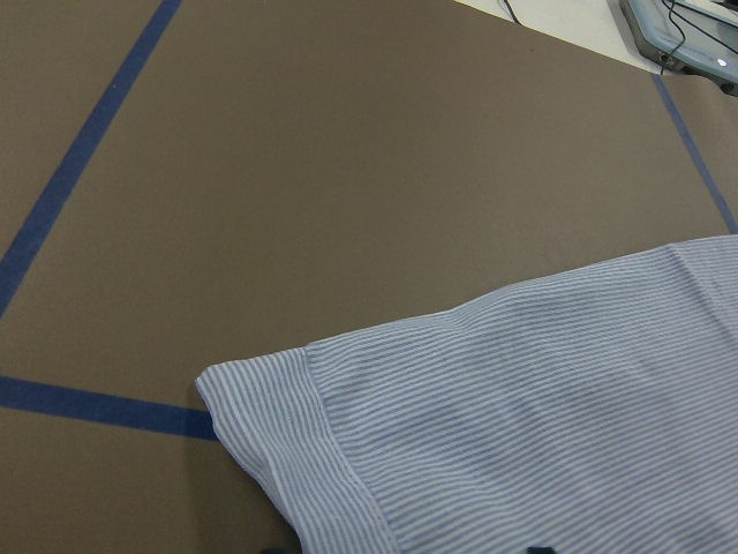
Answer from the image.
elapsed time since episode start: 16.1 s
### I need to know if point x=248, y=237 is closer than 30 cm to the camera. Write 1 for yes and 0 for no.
1

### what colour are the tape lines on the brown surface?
dark blue

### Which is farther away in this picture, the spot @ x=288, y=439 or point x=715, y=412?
The more distant is point x=715, y=412.

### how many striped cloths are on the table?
There is one striped cloth.

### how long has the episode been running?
16.1 s

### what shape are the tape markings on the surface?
They are long, straight, narrow strips.

